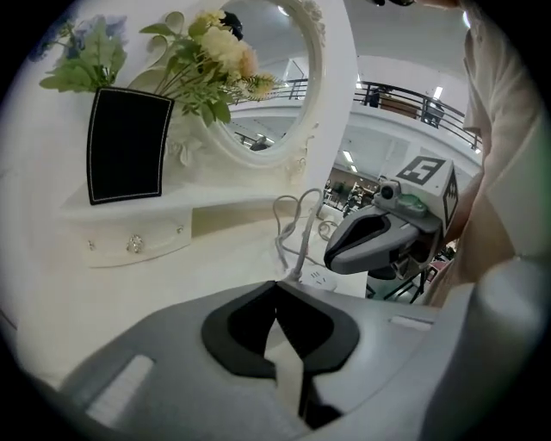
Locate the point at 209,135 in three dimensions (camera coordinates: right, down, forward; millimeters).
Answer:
(-139, -173, 227)

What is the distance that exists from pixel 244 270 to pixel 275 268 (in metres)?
0.054

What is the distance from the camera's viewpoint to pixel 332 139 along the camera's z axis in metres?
0.786

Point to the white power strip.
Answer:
(324,278)

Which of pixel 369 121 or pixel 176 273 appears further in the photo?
pixel 369 121

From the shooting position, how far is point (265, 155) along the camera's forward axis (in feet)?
1.260

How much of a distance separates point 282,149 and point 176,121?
352mm

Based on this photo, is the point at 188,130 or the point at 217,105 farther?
the point at 188,130

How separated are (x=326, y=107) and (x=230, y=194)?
0.703m

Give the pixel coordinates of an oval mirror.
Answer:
[289,56]

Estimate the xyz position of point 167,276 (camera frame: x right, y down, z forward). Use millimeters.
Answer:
(-147, 79, 137)

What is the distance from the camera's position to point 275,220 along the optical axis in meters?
0.434

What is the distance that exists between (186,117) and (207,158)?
9.7 centimetres

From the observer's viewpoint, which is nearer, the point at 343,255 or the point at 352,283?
the point at 343,255

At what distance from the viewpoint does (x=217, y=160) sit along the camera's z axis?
0.277 meters

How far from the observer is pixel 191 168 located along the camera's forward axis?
0.239 meters

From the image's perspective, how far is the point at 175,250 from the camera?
0.571ft

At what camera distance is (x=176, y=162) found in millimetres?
210

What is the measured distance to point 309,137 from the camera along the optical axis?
0.517 meters
